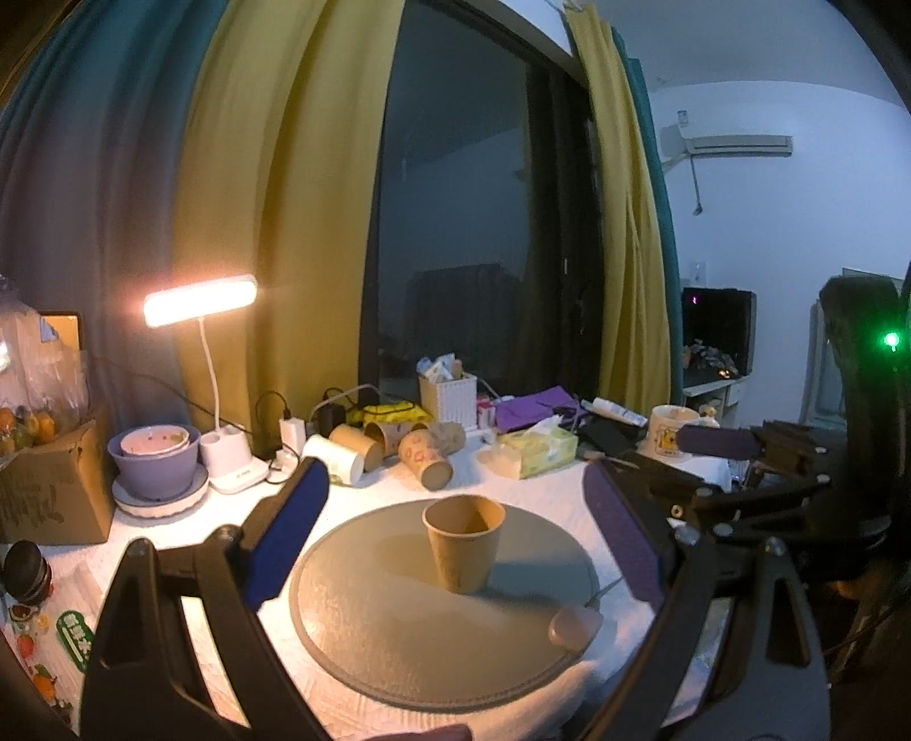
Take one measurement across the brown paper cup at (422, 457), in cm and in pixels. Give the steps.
True size ≈ 10.0 cm
Opposite edges: (408, 434), (442, 488)
Apparent size = sqrt((442 - 408)^2 + (488 - 434)^2) = 64 px
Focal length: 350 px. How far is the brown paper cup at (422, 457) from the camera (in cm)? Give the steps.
Distance from the camera = focal length * true size / apparent size = 350 * 10.0 / 64 = 54.7 cm
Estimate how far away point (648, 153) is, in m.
1.078
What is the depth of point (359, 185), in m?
0.552
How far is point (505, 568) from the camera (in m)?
0.320
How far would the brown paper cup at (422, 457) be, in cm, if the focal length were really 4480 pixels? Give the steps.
Distance from the camera = focal length * true size / apparent size = 4480 * 10.0 / 64 = 700.0 cm
